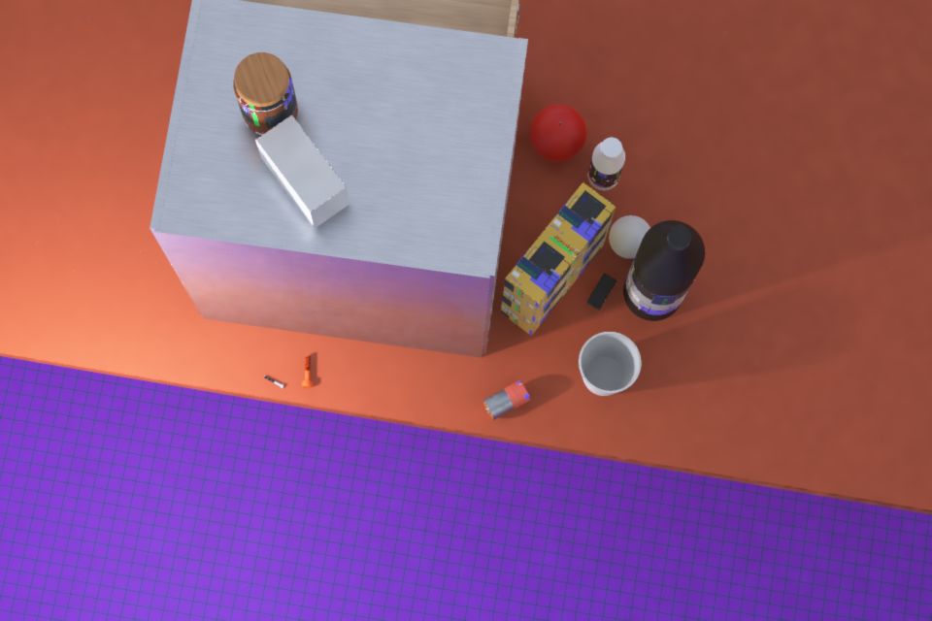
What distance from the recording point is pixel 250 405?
3281 millimetres

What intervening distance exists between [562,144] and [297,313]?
465 millimetres

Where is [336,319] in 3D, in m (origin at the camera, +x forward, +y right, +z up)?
(2.545, -0.181, -0.013)

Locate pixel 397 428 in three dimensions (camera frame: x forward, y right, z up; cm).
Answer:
(327.5, -12.3, -21.2)

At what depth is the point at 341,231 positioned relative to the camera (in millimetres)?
2203

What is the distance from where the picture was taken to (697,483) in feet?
10.693

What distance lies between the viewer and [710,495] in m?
3.255

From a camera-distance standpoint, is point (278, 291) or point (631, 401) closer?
point (278, 291)

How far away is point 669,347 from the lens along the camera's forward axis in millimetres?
2668

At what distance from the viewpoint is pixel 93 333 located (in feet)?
8.733

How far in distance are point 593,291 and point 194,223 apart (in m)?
0.700

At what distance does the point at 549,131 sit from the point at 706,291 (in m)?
0.330

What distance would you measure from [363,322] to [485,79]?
45.1cm

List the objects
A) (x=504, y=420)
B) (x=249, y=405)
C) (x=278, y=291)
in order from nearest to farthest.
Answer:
(x=278, y=291)
(x=504, y=420)
(x=249, y=405)

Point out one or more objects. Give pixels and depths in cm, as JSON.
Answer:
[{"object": "block", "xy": [601, 291], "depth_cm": 267.2}, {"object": "bottle", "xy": [607, 164], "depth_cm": 261.6}]

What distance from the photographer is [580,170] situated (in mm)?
2727

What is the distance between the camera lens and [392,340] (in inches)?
103.40

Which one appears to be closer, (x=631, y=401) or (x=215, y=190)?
(x=215, y=190)
